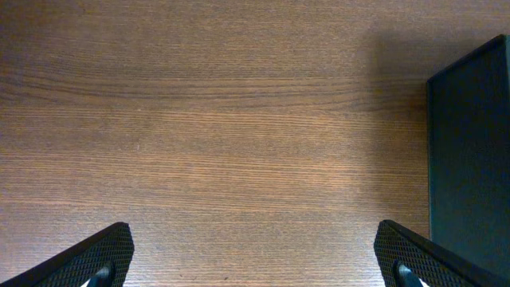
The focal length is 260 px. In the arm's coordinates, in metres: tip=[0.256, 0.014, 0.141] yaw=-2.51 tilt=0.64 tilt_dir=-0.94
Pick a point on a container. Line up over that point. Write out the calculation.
Container: pixel (471, 159)
Where the gripper would land: (254, 209)
Error right in the picture ≈ 0.170 m
Error up in the picture ≈ 0.041 m
Picture right, in the arm's axes = (cos(yaw), sin(yaw)) = (cos(-2.51), sin(-2.51)) = (-0.807, -0.590)
Picture up, in the arm's axes = (-sin(yaw), cos(yaw)) = (0.590, -0.807)
Move = error right × picture right + error up × picture up = 0.170 × (-0.807, -0.590) + 0.041 × (0.590, -0.807) = (-0.113, -0.133) m
Goal = tip + move = (0.256, 0.014) + (-0.113, -0.133) = (0.143, -0.119) m
Distance to move = √((-0.113)² + (-0.133)²) = 0.175 m
Already lined up (within 0.02 m)? 0.175 ≥ 0.02, so no
